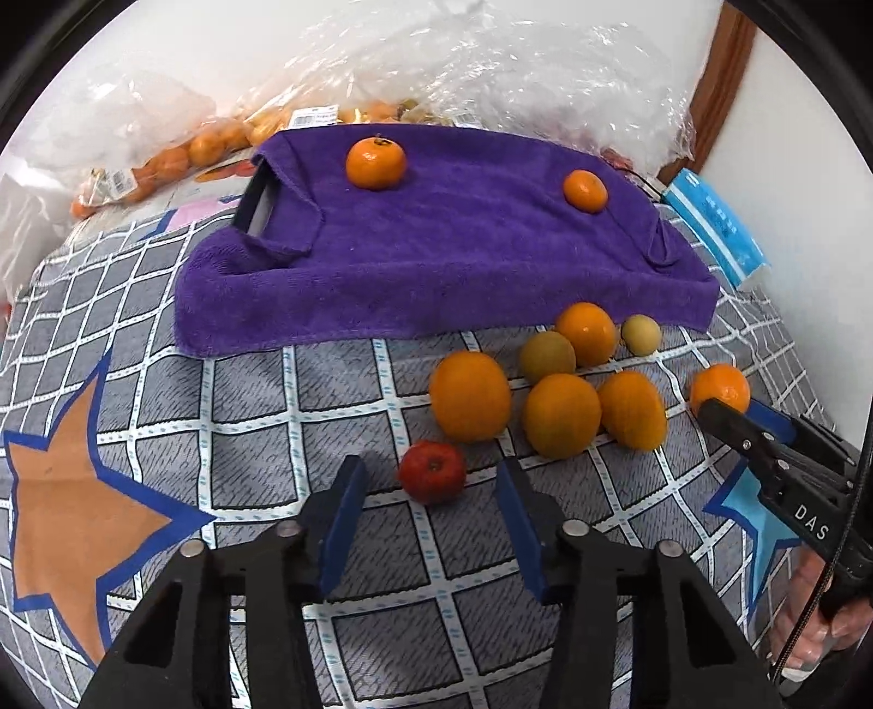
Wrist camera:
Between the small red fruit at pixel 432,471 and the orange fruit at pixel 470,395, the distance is 30 millimeters.
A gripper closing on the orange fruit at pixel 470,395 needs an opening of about 31 millimeters.
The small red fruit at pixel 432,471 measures 24 millimeters across.
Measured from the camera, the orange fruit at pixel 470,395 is 120 millimeters away.
